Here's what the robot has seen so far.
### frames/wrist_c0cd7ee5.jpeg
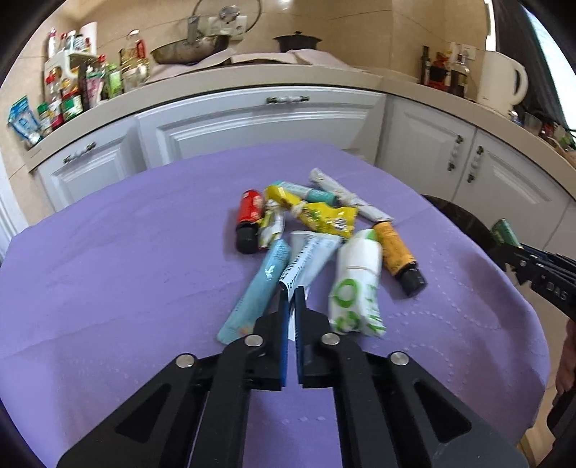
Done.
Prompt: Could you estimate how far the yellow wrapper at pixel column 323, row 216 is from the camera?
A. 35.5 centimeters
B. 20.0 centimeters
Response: B

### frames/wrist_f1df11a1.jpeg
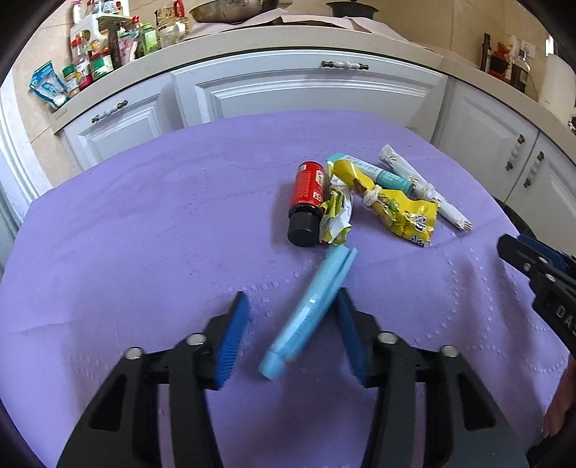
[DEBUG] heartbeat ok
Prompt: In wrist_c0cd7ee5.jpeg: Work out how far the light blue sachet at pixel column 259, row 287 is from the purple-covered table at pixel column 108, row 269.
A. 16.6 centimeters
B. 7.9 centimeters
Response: A

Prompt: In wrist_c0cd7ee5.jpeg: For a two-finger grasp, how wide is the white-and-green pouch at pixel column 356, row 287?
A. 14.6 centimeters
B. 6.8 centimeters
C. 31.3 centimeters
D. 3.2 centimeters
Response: D

